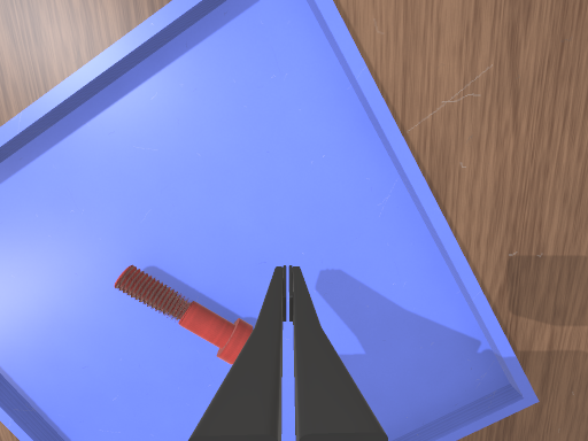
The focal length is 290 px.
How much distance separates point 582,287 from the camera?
0.465 feet

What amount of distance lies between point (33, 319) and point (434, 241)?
195 millimetres

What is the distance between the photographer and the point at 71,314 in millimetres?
141

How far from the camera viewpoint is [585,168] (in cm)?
13.0

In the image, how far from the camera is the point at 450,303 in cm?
14.0

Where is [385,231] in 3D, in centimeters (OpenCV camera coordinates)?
(4.2, 0.5, 13.2)

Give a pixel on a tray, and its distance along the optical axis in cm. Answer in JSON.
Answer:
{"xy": [210, 210], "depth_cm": 13.0}

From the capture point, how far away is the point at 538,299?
0.143 metres

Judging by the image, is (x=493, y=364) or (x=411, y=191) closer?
(x=411, y=191)

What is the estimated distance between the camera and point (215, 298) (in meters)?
0.139

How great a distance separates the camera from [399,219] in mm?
131

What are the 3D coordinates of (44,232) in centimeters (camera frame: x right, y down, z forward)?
(-11.3, 0.5, 13.2)

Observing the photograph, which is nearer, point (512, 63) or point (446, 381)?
point (512, 63)

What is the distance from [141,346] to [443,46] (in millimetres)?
193

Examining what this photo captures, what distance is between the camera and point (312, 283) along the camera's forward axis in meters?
0.138

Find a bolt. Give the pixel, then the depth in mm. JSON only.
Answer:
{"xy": [186, 312], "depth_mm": 125}

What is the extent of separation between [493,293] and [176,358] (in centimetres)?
16.0

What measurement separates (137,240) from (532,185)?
181 mm
